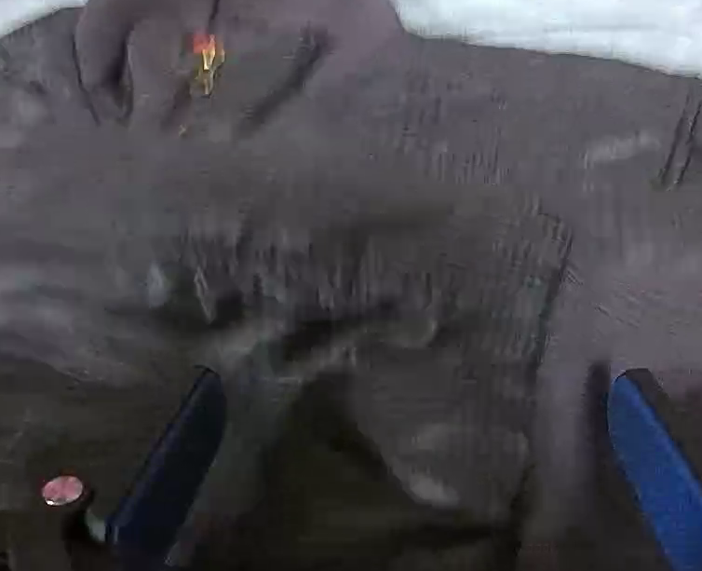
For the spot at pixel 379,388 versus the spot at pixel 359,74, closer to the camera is the spot at pixel 379,388.
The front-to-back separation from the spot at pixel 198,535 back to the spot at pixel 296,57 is 12.4 cm.
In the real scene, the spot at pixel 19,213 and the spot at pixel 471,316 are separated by 18.5 cm, point to point.
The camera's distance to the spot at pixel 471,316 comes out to 14.4 cm.
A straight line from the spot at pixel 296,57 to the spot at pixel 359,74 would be 3.6 cm long.
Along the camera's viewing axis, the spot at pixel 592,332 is 13.2 cm out.
